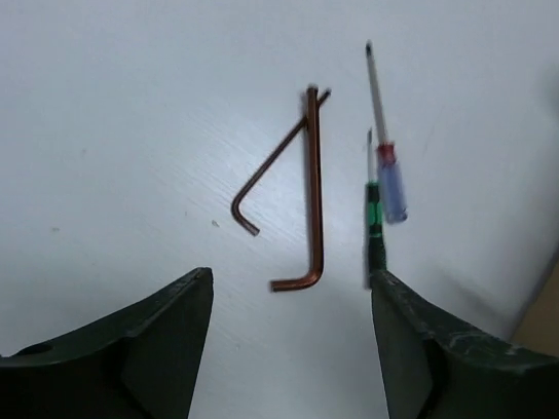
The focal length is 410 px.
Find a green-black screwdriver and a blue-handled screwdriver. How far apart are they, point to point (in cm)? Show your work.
Green-black screwdriver: at (375, 259), depth ≈ 36.4 cm
Blue-handled screwdriver: at (388, 166), depth ≈ 37.3 cm
Difference across the image ≈ 8.6 cm
Depth difference = 37.3 − 36.4 = 0.9 cm
Distance = √(difference across the image² + depth difference²) = √(8.6² + 0.9²) = 8.6 cm
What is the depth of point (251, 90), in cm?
35.1
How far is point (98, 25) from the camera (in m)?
0.32
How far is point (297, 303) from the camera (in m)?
0.36
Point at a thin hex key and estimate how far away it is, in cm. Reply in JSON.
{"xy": [252, 228], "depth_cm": 34.5}
